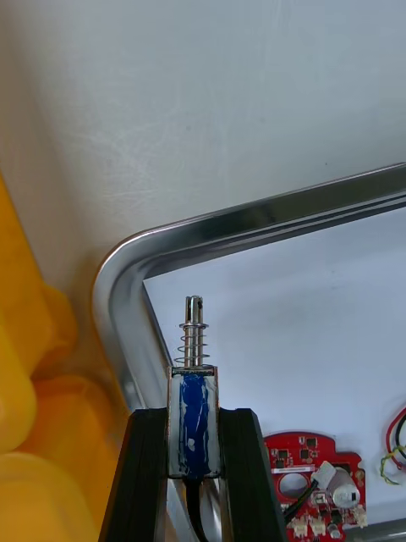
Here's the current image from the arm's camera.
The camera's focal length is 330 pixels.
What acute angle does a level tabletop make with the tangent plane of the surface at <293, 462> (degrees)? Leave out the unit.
7
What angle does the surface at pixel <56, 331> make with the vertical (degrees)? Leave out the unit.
10
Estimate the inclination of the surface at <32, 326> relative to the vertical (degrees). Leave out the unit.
15
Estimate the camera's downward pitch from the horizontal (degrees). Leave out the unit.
74
